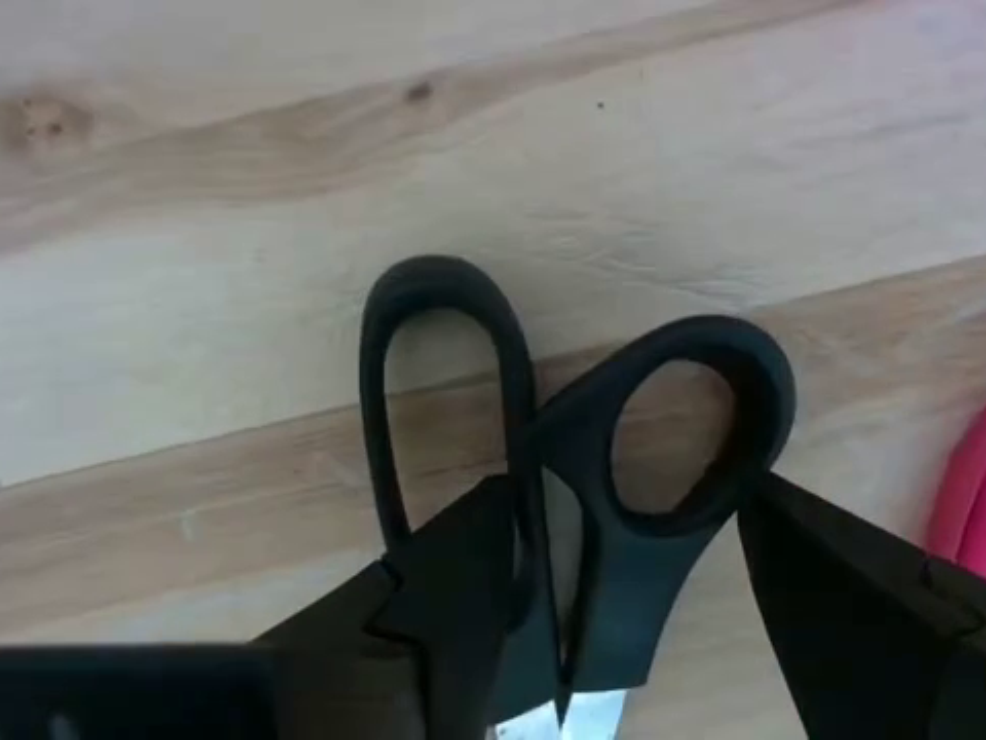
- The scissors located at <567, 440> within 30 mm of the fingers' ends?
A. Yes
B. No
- A
